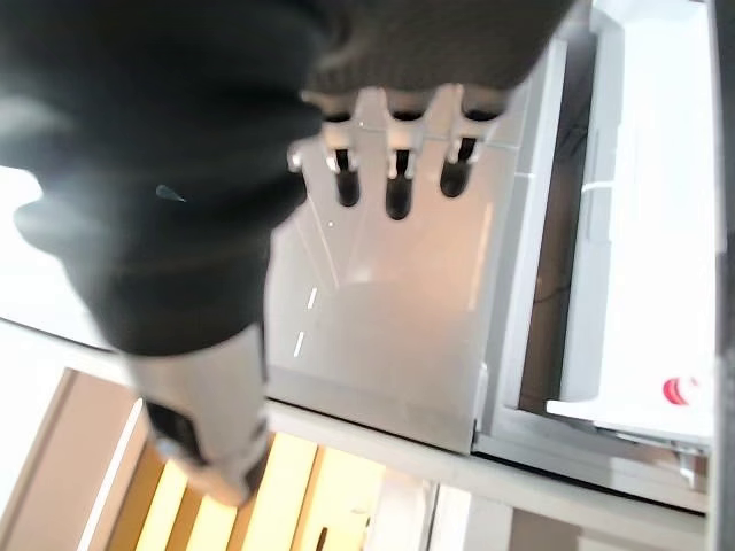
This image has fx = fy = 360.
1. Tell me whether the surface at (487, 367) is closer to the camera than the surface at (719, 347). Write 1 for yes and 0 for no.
0
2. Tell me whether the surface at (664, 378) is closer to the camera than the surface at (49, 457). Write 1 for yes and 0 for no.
1
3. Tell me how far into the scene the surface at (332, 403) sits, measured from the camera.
approximately 0.454 m
